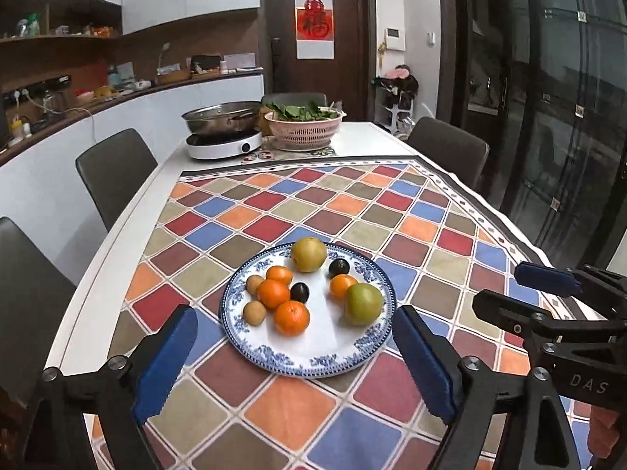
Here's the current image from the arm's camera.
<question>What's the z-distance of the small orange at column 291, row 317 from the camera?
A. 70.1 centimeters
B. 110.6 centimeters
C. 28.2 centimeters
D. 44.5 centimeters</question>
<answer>C</answer>
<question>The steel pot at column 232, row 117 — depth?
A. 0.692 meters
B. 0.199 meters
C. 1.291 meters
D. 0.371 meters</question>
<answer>A</answer>
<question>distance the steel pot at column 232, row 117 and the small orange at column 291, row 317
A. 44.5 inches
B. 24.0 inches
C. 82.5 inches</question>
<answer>B</answer>
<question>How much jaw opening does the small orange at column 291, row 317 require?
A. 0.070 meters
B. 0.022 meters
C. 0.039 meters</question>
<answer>C</answer>
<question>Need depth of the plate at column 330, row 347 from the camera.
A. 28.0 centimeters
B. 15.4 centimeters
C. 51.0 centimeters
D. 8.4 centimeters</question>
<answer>A</answer>
